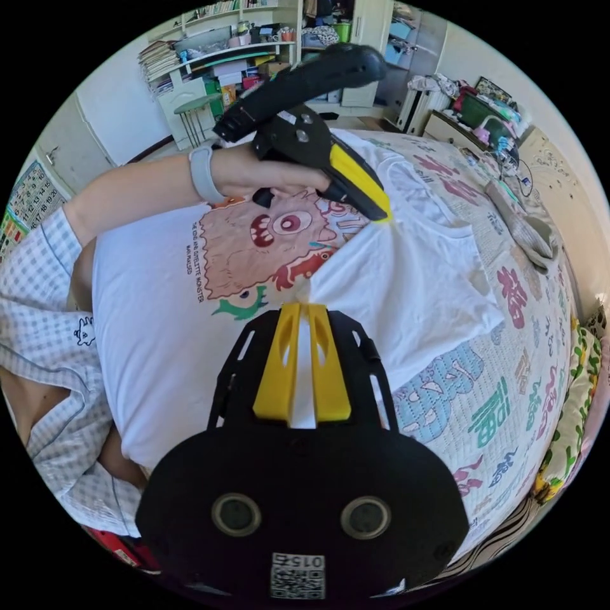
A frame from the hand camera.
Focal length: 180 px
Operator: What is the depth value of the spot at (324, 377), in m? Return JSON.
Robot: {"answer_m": 0.070}
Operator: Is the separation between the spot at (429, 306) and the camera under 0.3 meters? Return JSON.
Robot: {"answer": true}
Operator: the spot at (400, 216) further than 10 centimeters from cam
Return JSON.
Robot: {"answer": true}
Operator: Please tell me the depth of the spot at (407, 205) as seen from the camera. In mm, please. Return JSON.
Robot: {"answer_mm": 252}
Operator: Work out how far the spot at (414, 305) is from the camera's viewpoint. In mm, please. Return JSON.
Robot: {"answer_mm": 206}
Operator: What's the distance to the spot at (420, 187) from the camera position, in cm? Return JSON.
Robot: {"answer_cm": 27.1}
